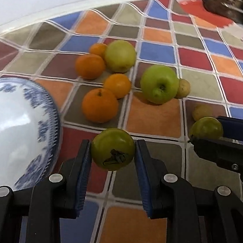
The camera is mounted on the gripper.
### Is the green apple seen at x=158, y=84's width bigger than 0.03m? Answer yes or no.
Yes.

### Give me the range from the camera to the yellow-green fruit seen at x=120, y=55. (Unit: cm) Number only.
25.2

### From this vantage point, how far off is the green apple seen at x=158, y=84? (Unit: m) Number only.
0.209

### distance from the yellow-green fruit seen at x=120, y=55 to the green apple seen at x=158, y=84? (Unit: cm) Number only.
7.7

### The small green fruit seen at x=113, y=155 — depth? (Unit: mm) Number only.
111

